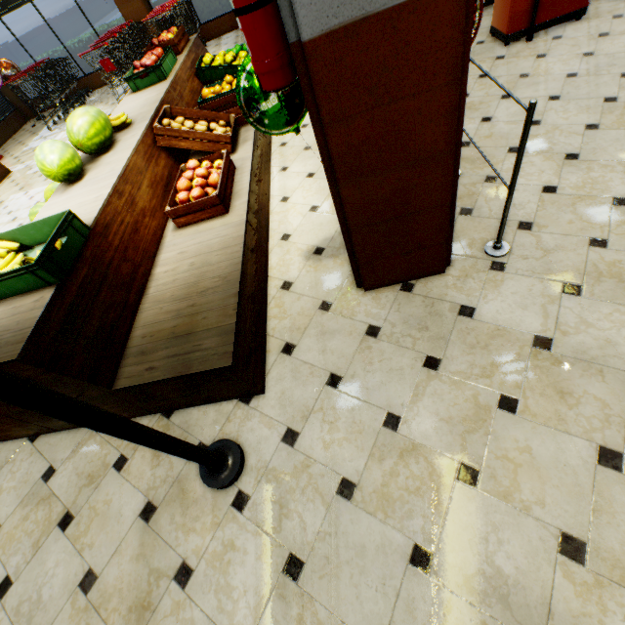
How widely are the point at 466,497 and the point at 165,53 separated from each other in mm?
5668

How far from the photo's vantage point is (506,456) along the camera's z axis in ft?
5.15

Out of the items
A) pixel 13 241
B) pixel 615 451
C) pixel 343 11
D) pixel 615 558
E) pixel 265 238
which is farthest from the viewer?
pixel 265 238

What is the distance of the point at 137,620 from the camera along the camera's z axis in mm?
1625

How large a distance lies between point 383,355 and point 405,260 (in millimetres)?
677

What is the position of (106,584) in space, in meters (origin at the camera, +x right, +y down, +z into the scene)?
(-1.16, 1.53, 1.76)

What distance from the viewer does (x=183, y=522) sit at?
6.01 feet

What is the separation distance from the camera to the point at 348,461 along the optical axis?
176 cm

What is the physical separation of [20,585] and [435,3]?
3629 millimetres

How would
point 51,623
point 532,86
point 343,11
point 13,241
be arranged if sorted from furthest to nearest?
point 532,86, point 13,241, point 51,623, point 343,11

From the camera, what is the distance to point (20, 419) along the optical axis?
2.23 m

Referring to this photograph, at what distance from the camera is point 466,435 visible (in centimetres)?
167

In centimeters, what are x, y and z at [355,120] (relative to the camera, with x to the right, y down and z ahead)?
(20, -87, 142)

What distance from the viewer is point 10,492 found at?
2.29 m

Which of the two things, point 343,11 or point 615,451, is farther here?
point 615,451

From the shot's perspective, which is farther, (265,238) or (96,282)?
(265,238)

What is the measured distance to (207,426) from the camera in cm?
214

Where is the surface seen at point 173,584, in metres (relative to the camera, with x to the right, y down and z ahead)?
(-0.74, 1.45, 1.67)

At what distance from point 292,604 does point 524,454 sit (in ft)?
4.39

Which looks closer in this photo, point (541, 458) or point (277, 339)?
point (541, 458)

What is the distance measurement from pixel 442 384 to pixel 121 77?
9.52 m

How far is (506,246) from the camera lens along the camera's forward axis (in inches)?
88.3

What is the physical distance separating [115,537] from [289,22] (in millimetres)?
2786
